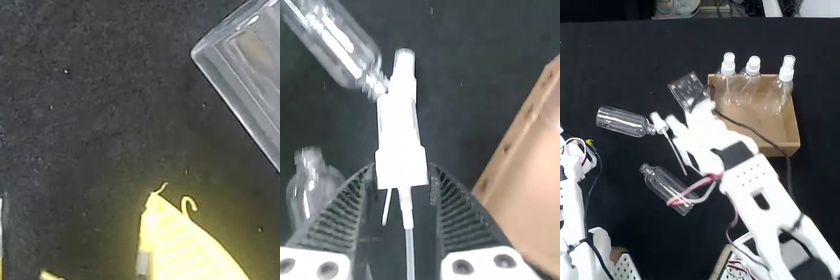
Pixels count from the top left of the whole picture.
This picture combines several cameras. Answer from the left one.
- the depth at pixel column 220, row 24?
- 18.8 cm
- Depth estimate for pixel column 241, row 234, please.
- 19.2 cm
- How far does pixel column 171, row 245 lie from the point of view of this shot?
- 11.8 cm
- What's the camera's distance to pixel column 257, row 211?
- 19.4 cm
